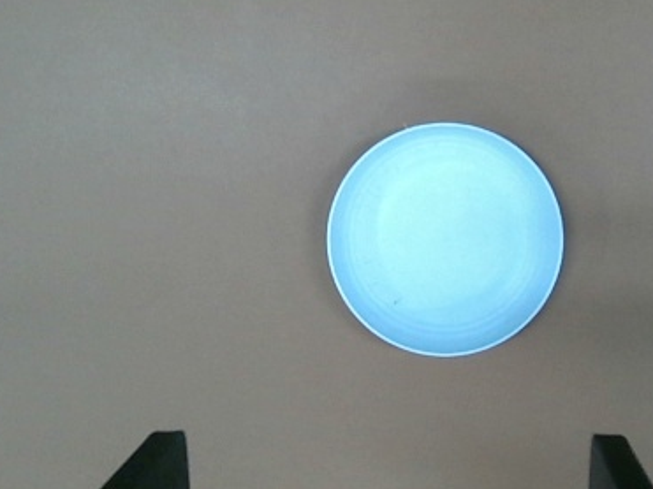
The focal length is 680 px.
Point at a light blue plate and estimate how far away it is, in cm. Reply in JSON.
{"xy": [444, 218], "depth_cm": 59.0}
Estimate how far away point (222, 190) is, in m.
0.598
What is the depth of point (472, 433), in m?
0.620
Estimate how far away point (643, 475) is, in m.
0.130
